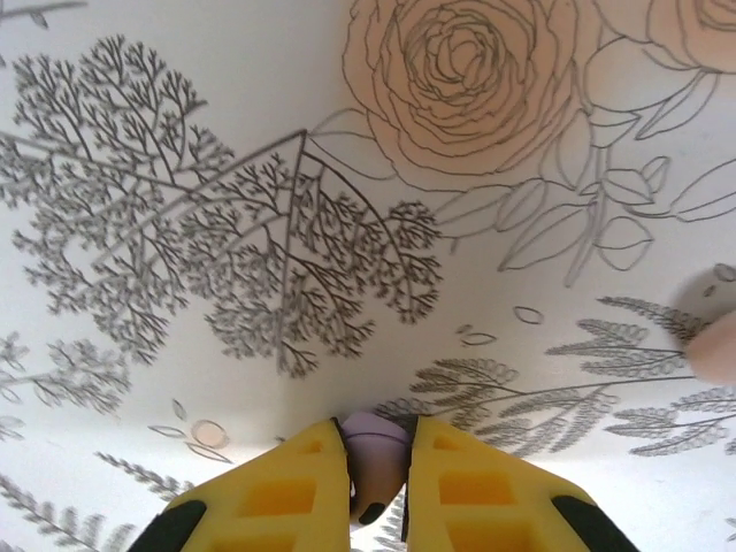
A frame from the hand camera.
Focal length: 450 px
pixel (378, 468) depth from viewpoint (inches) = 3.4
pixel (266, 458) depth (from camera) (inches) = 3.0
depth at pixel (31, 474) (inches) = 4.2
pixel (31, 474) ↔ pixel (468, 131) distance (inches) = 4.9
